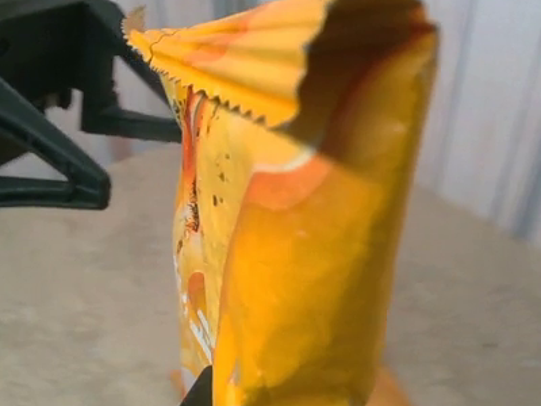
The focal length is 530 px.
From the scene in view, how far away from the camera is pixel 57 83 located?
0.802ft

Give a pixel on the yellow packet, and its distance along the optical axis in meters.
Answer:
(284, 233), 0.053 meters

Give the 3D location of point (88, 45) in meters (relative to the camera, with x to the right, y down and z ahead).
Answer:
(-0.085, -0.074, 0.248)

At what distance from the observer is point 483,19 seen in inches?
23.48

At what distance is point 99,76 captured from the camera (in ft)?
0.826

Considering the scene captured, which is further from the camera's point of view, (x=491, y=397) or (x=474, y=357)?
(x=474, y=357)

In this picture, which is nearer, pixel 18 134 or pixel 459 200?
pixel 18 134

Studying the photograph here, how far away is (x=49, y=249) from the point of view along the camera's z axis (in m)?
0.682

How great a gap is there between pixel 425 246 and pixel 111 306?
38.1 cm

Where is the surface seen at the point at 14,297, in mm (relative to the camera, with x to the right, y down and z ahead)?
(-303, 111, 615)

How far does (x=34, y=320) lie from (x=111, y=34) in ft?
1.464

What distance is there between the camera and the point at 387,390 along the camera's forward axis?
1.583 ft

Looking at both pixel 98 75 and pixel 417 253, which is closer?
pixel 98 75

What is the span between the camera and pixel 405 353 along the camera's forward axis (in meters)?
0.531

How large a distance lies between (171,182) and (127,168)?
0.293 feet

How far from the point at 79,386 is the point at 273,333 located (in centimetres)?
52.1

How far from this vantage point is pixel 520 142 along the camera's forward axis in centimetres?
61.7

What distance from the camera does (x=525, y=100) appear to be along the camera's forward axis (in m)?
0.593
